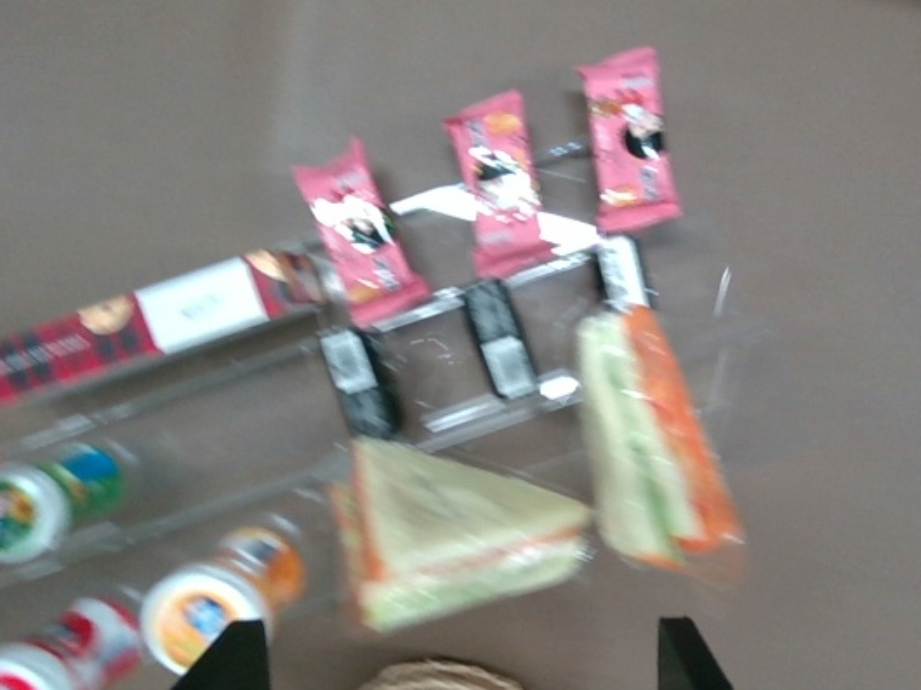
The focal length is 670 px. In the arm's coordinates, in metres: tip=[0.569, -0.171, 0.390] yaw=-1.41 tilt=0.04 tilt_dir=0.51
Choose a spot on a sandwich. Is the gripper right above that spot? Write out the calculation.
Sandwich: pixel (443, 534)
Spot straight below the gripper: (509, 414)
Gap right in the image ≈ -0.027 m
Gap up in the image ≈ -0.029 m
Image right, in the arm's axes = (cos(yaw), sin(yaw)) = (cos(-1.41), sin(-1.41)) = (0.160, -0.987)
Image up, in the arm's axes = (-sin(yaw), cos(yaw)) = (0.987, 0.160)
Move = gap right × image right + gap up × image up = -0.027 × (0.160, -0.987) + (-0.029) × (0.987, 0.160) = (-0.033, 0.022) m
Goal = tip + move = (0.569, -0.171) + (-0.033, 0.022) = (0.536, -0.149) m
Distance to move = √((-0.033)² + 0.022²) = 0.040 m
Lined up (within 0.02 m)? 0.040 ≥ 0.02, so no
